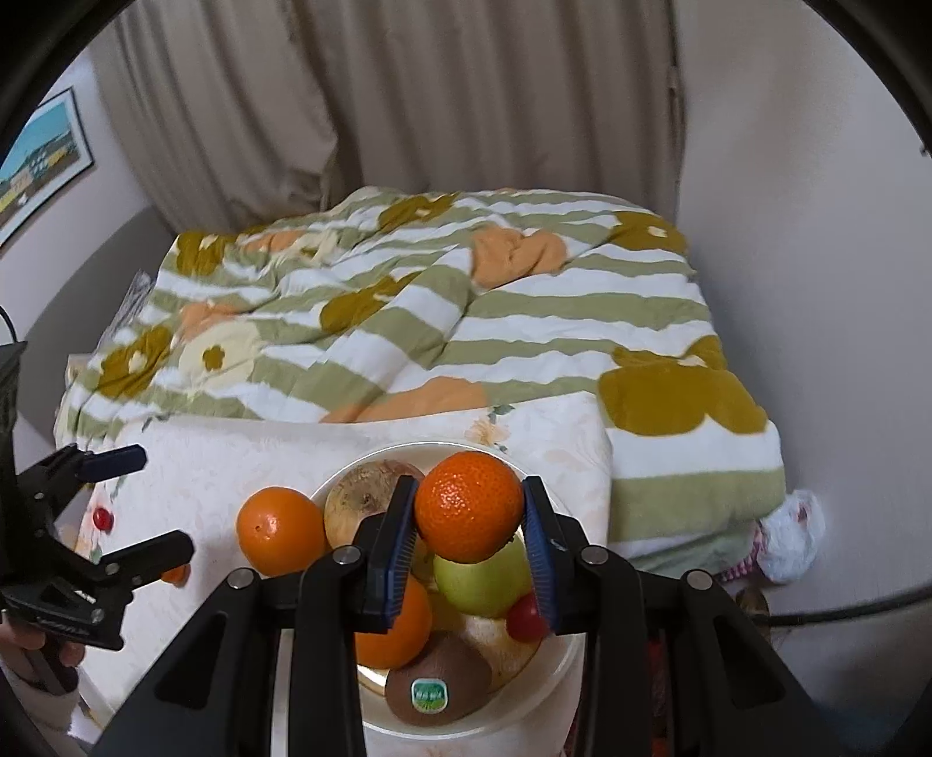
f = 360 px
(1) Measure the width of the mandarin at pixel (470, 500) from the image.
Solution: My estimate is 34 mm.
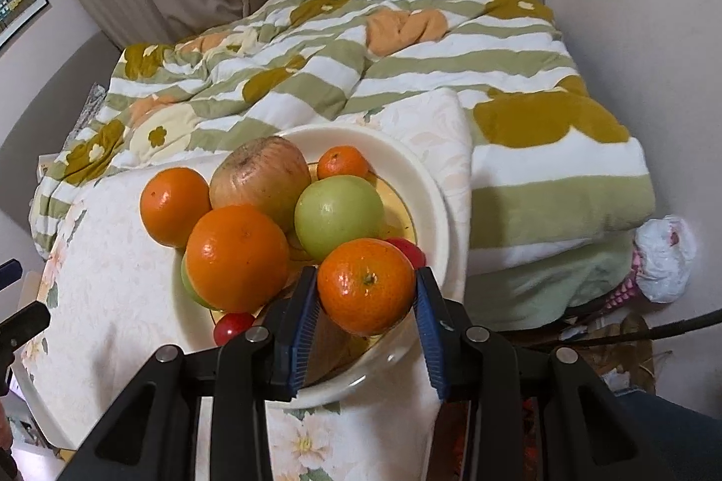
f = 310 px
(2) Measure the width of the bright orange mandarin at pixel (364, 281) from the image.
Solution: My estimate is 35 mm.
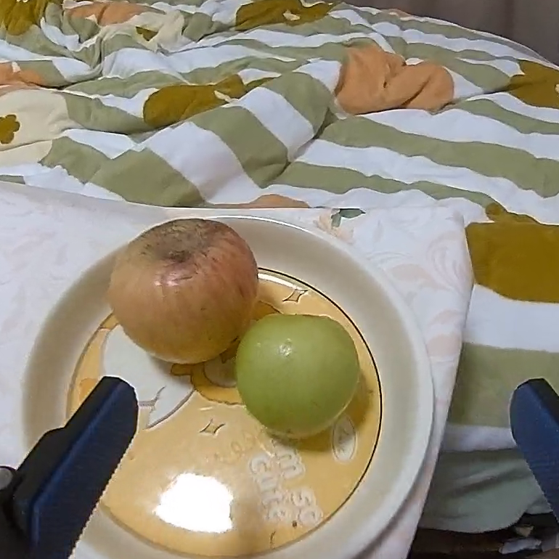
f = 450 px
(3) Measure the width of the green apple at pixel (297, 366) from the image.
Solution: My estimate is 51 mm.
